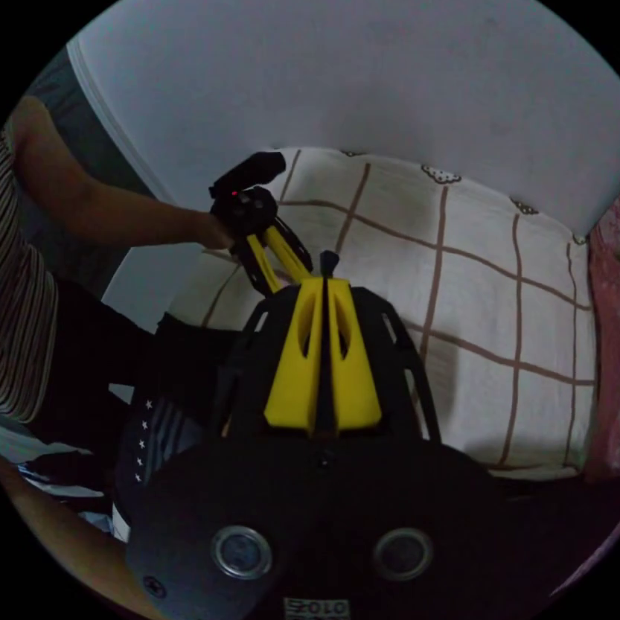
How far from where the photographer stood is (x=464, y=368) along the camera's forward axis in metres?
0.34

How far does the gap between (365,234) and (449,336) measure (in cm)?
30.9

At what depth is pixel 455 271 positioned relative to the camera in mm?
414

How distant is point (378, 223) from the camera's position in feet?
1.59

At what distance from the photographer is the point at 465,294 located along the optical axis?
392 mm

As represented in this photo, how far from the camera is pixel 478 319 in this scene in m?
0.37

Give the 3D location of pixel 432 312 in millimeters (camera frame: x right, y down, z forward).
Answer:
(257, 6, 390)

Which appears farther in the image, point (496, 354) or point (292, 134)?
point (292, 134)

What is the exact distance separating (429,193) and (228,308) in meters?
0.63

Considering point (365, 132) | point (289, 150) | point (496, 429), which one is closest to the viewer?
point (496, 429)

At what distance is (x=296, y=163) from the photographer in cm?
59.1

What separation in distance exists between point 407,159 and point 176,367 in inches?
33.43

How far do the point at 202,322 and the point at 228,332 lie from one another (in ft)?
0.31

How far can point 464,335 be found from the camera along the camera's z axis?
362 mm

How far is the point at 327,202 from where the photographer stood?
20.67 inches

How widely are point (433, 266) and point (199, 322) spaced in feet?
1.87

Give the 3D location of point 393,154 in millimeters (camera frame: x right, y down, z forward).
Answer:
(248, -480, 502)

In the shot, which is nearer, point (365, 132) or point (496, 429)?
point (496, 429)

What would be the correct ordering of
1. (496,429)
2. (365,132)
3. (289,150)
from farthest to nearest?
(289,150)
(365,132)
(496,429)

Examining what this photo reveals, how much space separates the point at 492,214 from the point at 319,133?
1.945 feet

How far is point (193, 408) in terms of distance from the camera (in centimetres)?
37.4

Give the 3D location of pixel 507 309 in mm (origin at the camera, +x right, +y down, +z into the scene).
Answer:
(473, -1, 361)
